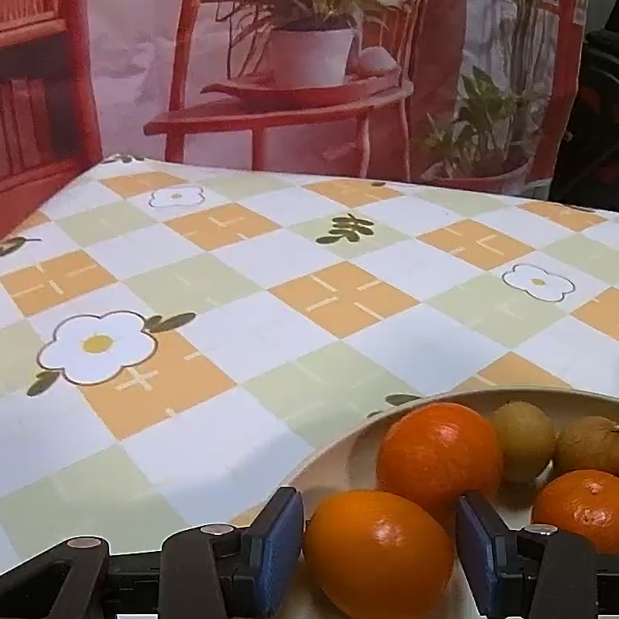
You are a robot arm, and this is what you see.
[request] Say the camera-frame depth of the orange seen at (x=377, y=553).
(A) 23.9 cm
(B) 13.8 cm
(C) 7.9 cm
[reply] (B)
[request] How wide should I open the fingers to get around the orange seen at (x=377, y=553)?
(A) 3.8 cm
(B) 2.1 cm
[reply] (A)
